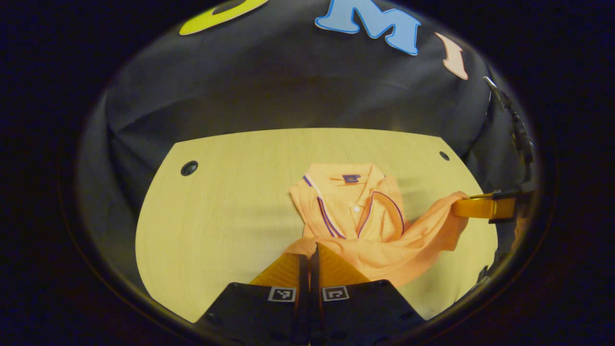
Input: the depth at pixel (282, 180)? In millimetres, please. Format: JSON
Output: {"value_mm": 328}
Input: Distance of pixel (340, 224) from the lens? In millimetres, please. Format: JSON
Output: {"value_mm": 251}
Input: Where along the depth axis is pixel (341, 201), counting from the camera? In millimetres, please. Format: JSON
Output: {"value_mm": 287}
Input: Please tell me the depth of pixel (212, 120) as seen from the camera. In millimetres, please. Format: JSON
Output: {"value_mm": 372}
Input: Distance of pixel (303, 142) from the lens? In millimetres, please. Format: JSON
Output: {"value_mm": 418}
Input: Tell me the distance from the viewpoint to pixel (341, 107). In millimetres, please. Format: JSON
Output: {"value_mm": 408}
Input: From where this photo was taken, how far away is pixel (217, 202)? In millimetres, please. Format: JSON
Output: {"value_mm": 278}
